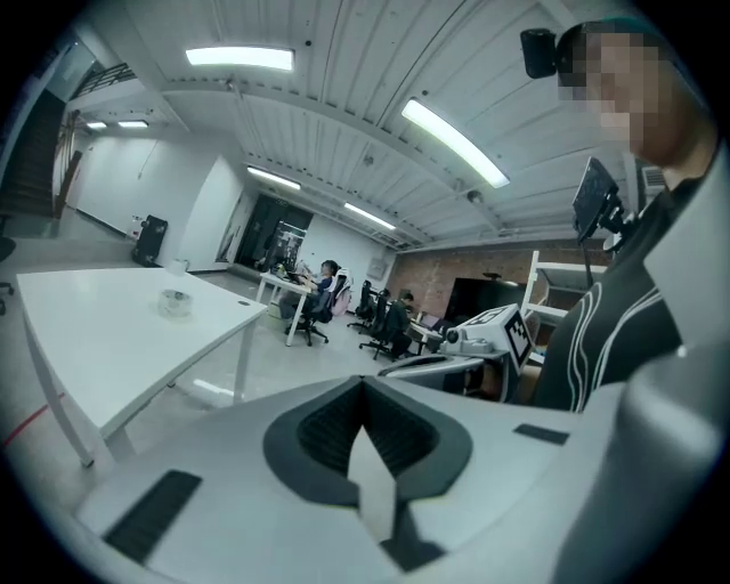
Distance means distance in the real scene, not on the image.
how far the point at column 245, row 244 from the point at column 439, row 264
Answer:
About 14.6 ft, straight-line.
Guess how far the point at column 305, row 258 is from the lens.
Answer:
Roughly 12.7 ft.
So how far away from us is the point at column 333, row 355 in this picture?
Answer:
Estimated at 6.7 ft.
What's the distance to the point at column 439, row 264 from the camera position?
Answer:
Roughly 10.6 ft.
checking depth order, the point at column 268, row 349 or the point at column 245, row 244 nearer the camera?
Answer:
The nearer one is the point at column 268, row 349.
